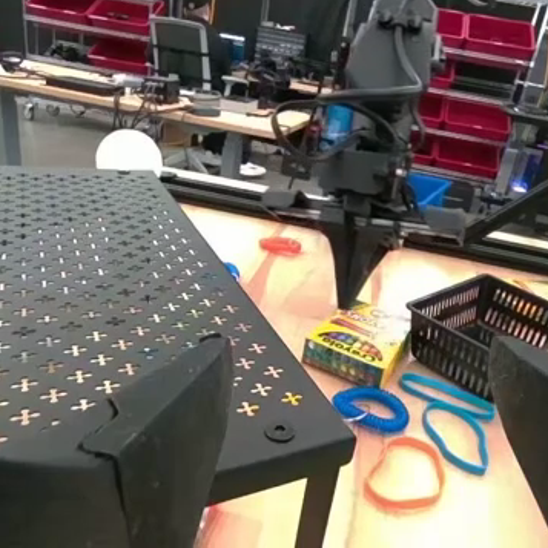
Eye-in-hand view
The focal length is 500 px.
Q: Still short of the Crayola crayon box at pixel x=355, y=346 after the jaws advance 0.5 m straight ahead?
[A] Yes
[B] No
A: B
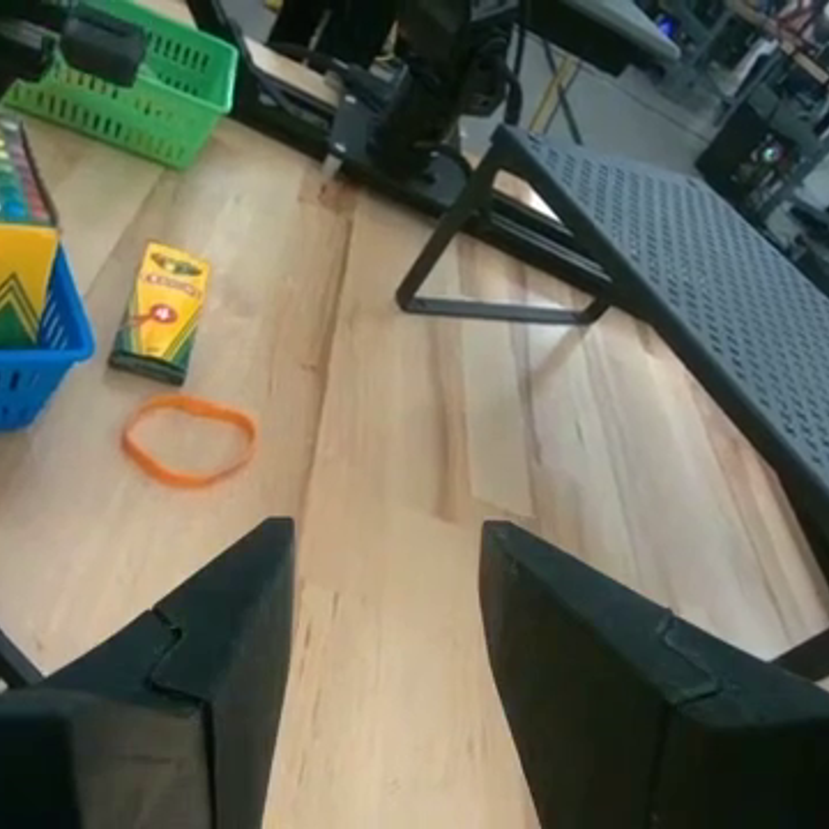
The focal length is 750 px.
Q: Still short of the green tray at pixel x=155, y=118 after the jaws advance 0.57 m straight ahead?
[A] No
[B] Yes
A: A
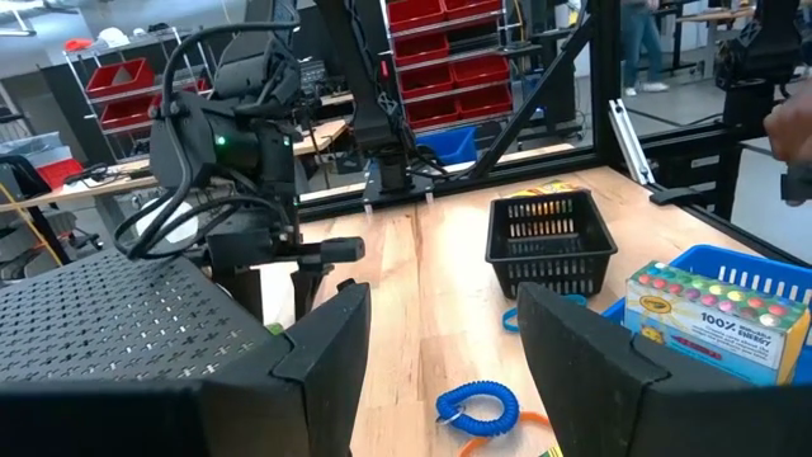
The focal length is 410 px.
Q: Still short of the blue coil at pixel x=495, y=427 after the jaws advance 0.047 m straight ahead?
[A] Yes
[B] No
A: A
